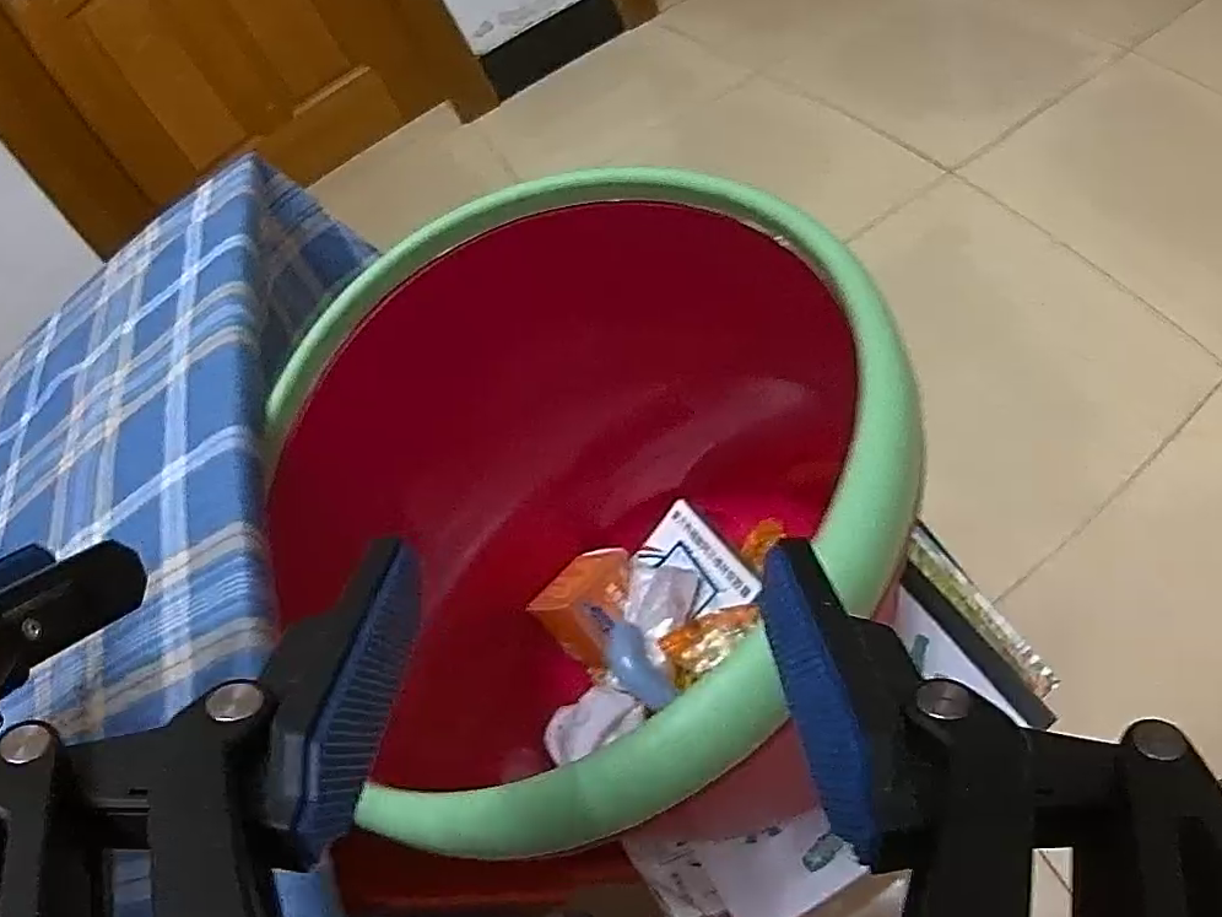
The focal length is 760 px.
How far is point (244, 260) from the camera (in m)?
0.345
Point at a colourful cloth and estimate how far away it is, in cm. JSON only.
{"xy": [120, 424], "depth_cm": 29.5}
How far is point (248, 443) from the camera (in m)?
0.251
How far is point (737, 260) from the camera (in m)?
0.274
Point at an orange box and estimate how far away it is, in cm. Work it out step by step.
Position in the image: (590, 589)
Endpoints: (558, 642), (627, 573)
Apparent size = √((627 - 558)² + (642 - 573)²) = 98 px
Actual size ≈ 5.3 cm
Distance = focal length · actual size / apparent size = 760 · 5.3 / 98 = 41.1 cm
